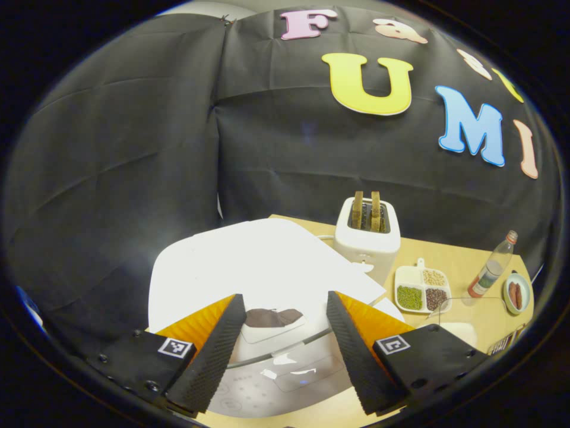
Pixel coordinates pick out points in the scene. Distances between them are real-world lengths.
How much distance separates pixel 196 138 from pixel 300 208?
577mm

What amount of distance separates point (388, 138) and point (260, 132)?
1.657 feet

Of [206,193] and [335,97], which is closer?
[335,97]

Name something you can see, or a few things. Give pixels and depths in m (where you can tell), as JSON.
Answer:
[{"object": "white rice cooker", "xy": [257, 267]}, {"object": "bottle", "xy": [491, 272]}, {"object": "light wooden table", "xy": [453, 258]}, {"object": "white toaster", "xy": [367, 241], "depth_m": 0.328}, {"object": "small plate", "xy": [515, 293]}]

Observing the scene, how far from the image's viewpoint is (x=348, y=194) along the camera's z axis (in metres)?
0.707

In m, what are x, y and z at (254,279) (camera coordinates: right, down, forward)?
(-0.032, 0.078, 0.187)

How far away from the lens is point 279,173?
30.44 inches

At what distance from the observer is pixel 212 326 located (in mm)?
91

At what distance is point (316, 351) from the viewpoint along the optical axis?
0.340 feet

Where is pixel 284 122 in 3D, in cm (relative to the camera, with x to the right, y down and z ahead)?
(0.0, -40.9, 66.7)

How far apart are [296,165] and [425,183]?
0.519m

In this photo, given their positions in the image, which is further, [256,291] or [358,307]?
[256,291]

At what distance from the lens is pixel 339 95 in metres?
0.542

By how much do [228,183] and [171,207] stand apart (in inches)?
12.24

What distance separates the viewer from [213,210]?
2.840 feet

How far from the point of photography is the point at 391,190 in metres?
0.631

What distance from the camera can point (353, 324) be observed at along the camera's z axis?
9.1 centimetres

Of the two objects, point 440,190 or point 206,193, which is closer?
point 440,190
